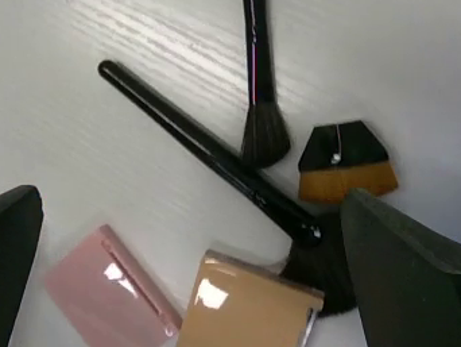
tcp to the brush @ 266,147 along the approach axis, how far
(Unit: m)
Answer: 0.085 meters.
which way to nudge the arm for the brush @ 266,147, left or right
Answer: Right.
